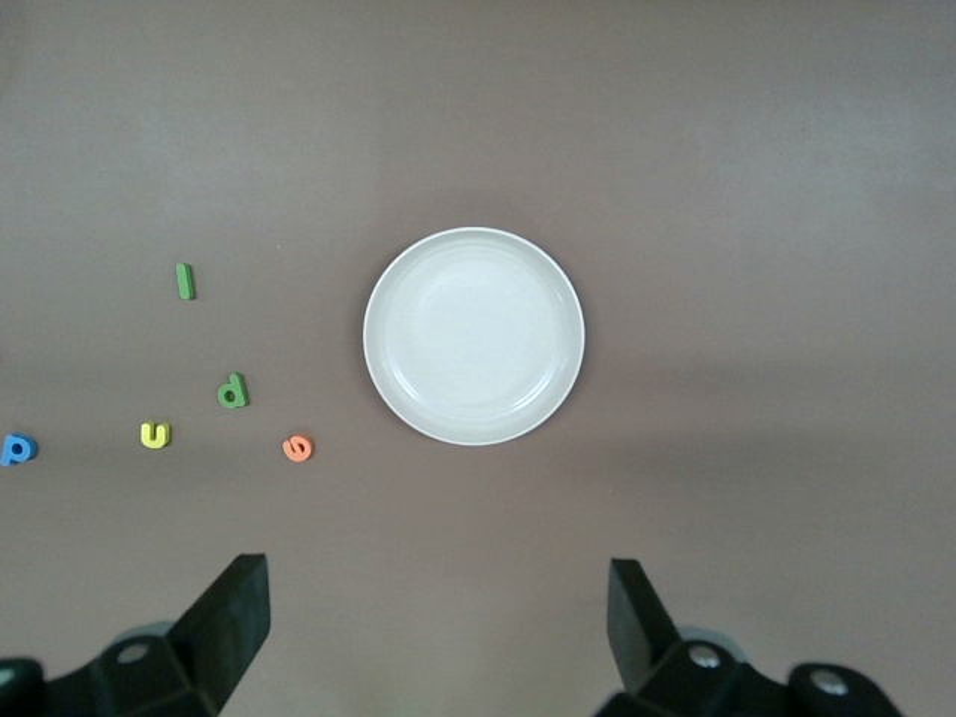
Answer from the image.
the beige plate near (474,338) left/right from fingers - right: 0.7 centimetres
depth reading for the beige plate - 53.9 centimetres
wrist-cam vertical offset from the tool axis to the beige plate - up: 3.7 centimetres
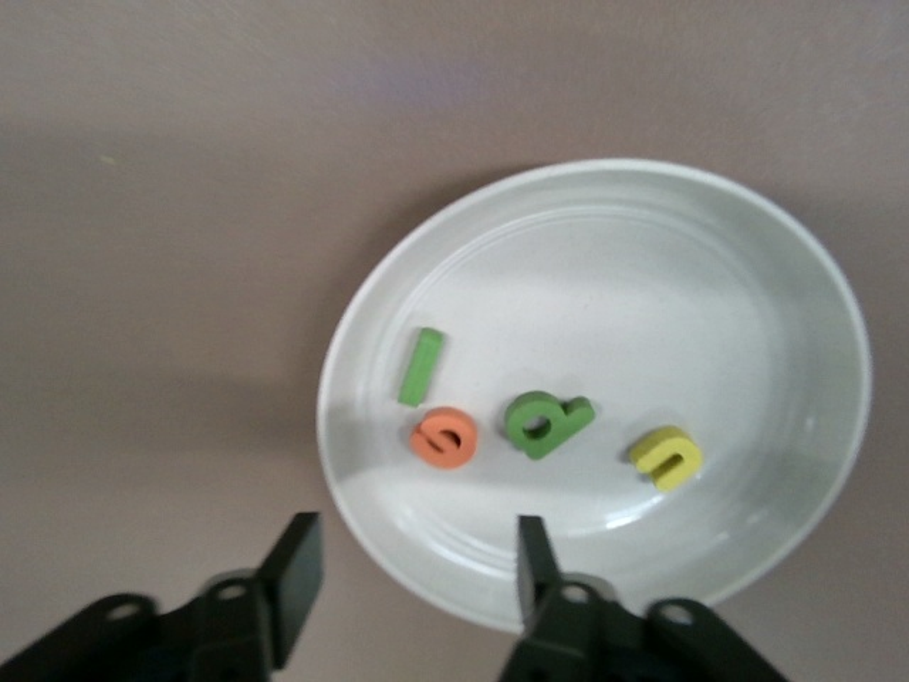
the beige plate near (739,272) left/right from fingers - right: 11.0 centimetres
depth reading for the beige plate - 19.3 centimetres
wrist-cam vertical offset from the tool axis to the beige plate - up: 8.1 centimetres
